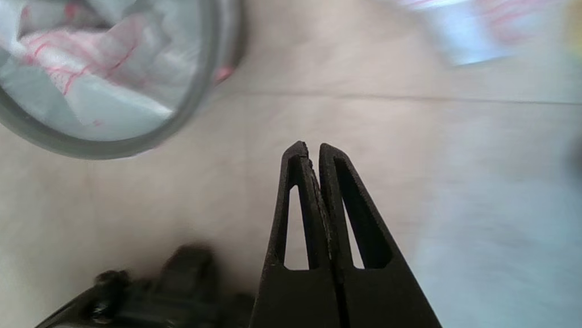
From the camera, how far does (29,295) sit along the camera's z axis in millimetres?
771

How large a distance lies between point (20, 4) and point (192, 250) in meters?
0.464

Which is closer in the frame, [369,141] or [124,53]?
[124,53]

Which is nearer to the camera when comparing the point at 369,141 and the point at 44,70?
the point at 44,70

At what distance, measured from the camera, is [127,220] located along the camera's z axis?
2.209ft

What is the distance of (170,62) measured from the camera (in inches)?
13.45

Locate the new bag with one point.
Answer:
(82, 60)

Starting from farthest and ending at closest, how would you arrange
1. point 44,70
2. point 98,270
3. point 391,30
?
point 98,270
point 391,30
point 44,70

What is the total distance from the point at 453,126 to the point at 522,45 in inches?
5.72

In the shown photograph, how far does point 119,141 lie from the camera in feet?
1.157

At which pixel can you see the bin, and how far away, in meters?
(93, 148), 0.357 meters

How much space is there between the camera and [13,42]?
1.087 ft

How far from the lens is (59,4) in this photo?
13.71 inches

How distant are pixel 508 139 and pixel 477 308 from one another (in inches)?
13.21

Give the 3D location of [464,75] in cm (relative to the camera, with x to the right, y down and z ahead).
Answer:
(26.3, -13.4, 55.0)

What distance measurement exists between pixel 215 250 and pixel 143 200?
0.159 m

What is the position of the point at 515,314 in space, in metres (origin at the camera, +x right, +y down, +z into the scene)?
(0.408, 0.272, 0.652)

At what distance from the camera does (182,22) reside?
32.3 cm

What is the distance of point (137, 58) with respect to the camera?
364mm
